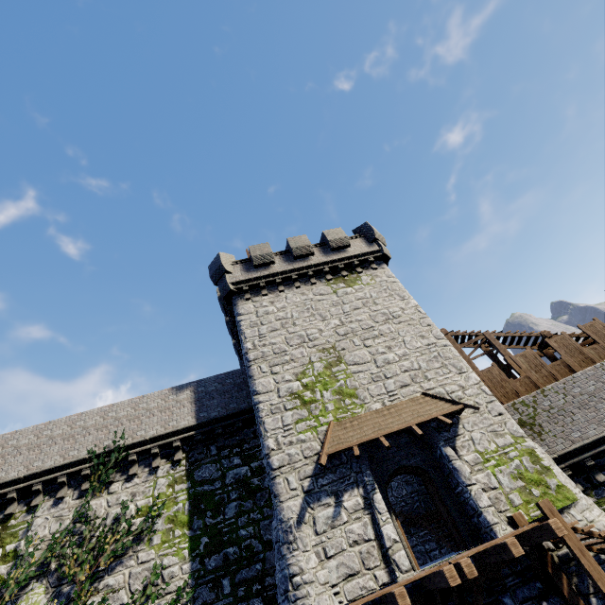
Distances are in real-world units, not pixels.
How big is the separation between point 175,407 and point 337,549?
1010 cm

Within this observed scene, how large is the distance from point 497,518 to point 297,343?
9.74 metres

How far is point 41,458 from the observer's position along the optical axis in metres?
14.1

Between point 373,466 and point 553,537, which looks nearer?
point 553,537

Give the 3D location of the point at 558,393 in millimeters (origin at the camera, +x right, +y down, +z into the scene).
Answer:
(11927, 4255, 14109)

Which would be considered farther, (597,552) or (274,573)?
(274,573)

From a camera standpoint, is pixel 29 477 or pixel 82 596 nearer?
pixel 82 596

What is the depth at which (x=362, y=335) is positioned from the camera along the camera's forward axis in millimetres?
15281

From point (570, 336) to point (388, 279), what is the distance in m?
10.3

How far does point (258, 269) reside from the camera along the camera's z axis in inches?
731

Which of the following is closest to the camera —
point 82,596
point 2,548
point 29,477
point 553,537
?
point 553,537

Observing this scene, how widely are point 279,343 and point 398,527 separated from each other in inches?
339

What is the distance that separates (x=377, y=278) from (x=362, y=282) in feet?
3.28

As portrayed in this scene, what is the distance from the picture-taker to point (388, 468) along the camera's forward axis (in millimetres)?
11664

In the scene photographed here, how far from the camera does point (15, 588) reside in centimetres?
1103

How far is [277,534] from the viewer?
32.6 ft

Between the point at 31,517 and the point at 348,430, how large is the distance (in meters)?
13.5

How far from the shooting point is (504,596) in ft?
28.5

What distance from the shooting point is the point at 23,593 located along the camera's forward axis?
11211 millimetres

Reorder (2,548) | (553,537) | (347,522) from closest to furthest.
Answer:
(553,537) < (347,522) < (2,548)

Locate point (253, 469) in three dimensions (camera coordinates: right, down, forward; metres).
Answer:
(-2.23, 7.64, 13.85)

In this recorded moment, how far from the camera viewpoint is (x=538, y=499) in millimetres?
10094

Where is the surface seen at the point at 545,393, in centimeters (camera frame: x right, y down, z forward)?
(1147, 430, 1425)
